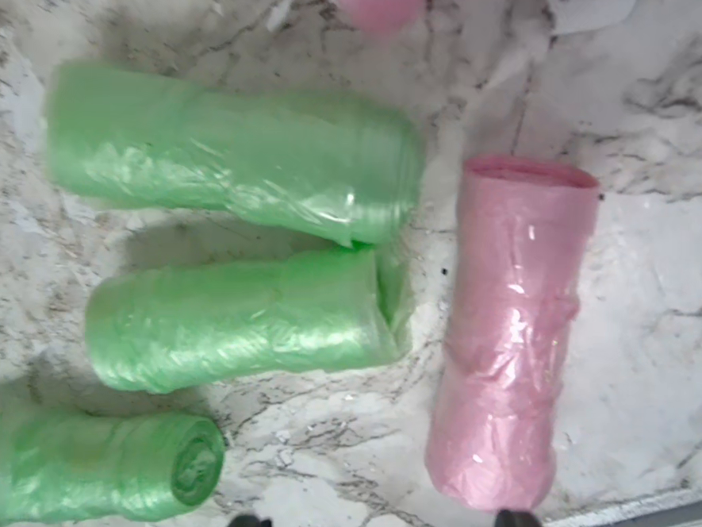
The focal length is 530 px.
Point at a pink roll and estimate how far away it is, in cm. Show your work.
Pixel: (510, 334)
Edges: (447, 325), (567, 345)
Span in pixels = sqrt((567 - 447)**2 + (345 - 325)**2) = 122 px
Real span ~ 3.4 cm
Distance = focal length * real span / span in pixels = 530 * 3.4 / 122 = 14.8 cm
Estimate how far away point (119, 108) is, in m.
0.150
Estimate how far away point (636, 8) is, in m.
0.143
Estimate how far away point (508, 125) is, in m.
0.159
